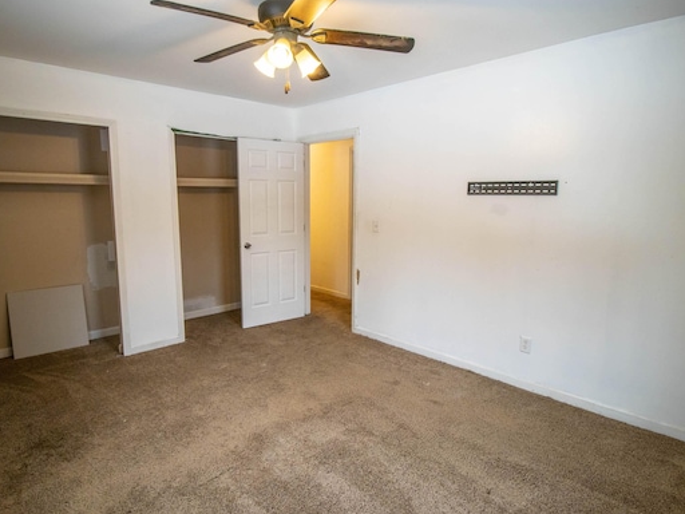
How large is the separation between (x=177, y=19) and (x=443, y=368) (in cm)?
314

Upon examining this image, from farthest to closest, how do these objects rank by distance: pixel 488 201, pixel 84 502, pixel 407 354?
pixel 407 354 → pixel 488 201 → pixel 84 502

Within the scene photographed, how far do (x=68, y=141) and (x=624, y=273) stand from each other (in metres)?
4.65

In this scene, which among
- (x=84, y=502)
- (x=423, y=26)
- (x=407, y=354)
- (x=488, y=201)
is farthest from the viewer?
(x=407, y=354)

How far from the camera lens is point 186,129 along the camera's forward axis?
3.78m

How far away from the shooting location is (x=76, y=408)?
8.72 feet

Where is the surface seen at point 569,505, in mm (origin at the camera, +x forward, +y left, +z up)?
(1932, -1063, -1168)

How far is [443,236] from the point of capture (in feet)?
11.3

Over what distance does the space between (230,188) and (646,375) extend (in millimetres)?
4315

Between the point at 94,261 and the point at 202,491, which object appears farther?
the point at 94,261

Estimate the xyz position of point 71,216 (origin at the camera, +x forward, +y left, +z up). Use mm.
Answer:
(3756, 2630, 397)

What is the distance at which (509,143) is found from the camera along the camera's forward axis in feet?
9.79

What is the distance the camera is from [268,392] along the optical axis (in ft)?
9.65

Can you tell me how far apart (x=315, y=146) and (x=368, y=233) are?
2.44 m

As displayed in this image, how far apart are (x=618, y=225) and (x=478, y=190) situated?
0.95 m

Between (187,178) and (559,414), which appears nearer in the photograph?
(559,414)

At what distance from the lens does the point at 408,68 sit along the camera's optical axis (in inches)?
125

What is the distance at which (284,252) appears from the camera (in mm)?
4577

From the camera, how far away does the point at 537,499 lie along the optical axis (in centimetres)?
196

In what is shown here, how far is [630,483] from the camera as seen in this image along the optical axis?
2087 millimetres

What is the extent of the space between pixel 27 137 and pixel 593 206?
458cm

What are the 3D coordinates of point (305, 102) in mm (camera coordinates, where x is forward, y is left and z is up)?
(4329, 409, 1688)

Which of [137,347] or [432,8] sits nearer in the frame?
[432,8]
